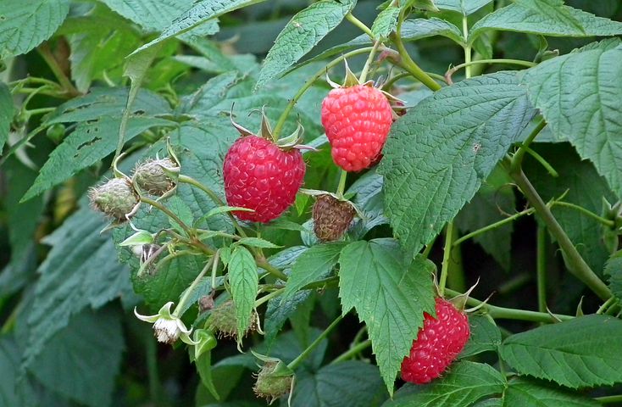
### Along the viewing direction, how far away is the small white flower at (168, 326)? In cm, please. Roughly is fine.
32 centimeters

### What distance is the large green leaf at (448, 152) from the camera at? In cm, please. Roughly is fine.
33 centimeters

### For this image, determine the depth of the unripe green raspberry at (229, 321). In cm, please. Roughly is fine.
32 centimeters

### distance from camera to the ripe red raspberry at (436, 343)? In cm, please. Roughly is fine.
33 centimeters

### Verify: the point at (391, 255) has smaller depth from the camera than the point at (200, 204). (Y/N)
Y

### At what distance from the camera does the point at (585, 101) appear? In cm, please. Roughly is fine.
31 centimeters

